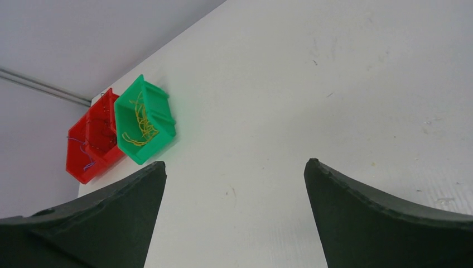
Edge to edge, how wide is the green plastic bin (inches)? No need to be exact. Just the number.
7
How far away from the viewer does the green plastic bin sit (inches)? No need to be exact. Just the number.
22
